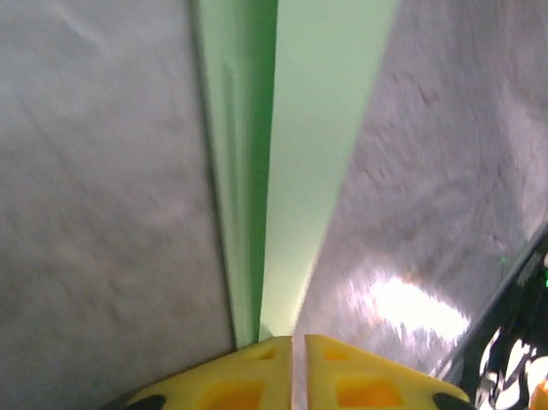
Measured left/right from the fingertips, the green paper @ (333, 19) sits 0.7 cm to the right.
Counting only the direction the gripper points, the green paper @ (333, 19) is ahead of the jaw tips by 1.6 cm.
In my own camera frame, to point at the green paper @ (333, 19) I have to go up.
